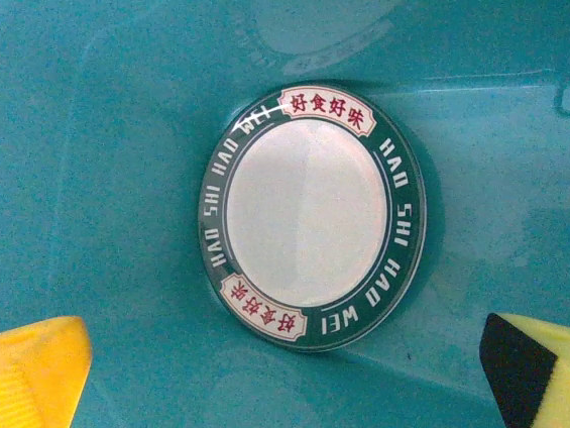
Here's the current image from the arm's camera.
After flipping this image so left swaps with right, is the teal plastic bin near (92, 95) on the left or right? right
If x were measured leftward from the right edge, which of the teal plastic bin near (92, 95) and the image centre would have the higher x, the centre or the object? the object
